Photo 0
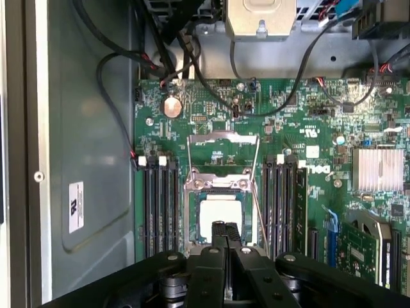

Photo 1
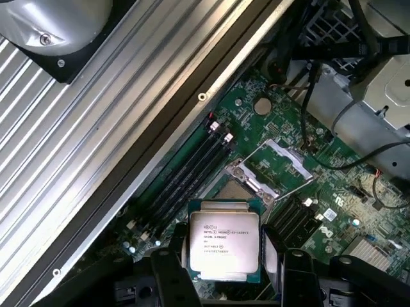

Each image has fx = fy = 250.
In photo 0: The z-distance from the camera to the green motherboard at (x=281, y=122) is 10 inches.
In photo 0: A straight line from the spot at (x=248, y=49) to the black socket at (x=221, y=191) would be 6 inches long.
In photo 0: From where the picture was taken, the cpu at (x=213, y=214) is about 10 inches away.
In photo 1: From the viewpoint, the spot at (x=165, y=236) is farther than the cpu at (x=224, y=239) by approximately 6 inches.
